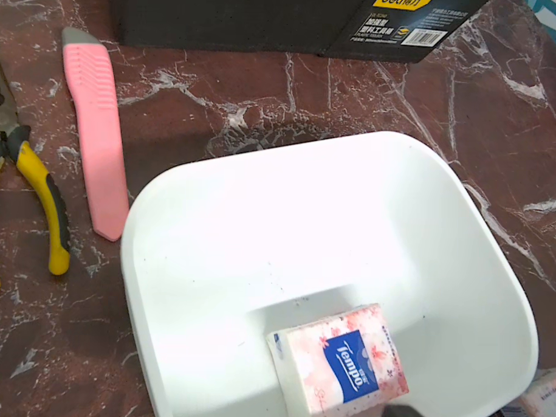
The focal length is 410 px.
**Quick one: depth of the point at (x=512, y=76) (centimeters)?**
around 56.9cm

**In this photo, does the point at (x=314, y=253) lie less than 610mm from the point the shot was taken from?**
yes

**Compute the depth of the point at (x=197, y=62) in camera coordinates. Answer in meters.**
around 0.341m

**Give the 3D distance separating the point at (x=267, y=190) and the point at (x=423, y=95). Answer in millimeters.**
around 258mm

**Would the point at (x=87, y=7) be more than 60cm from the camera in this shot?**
no

